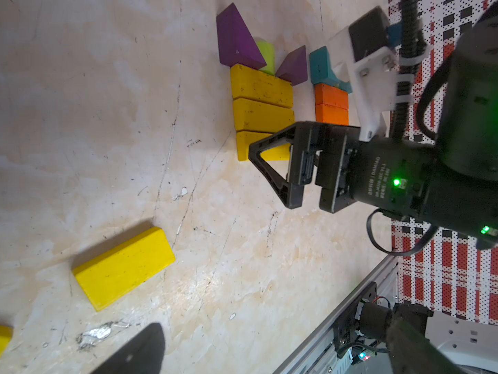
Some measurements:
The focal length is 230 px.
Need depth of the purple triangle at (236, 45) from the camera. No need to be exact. About 22 cm
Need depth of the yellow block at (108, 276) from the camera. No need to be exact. About 16 cm
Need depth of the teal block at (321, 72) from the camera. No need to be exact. About 34 cm
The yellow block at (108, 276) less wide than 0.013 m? No
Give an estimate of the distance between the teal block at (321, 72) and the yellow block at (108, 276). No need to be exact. About 35 cm
